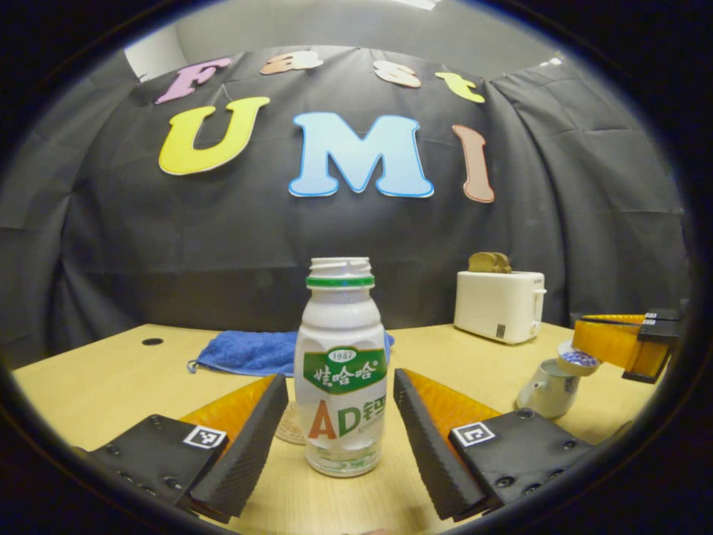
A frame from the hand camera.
The surface at 400,224 or the woven coaster at 290,427, farther from camera?
The surface at 400,224.

The surface at 466,334 and the surface at 376,371: which of them is farther from the lens?
The surface at 466,334.

Which is closer to where the photo was taken from, the surface at 304,261 or the surface at 530,238?
The surface at 304,261.

Please report the distance between the lens and the surface at 184,149. [inches] No need to be exact. Say it as you would aloud.
Nineteen inches.

please estimate depth for the surface at 198,198
[inches] No need to be exact. Say it as you would aloud.
Twenty inches.

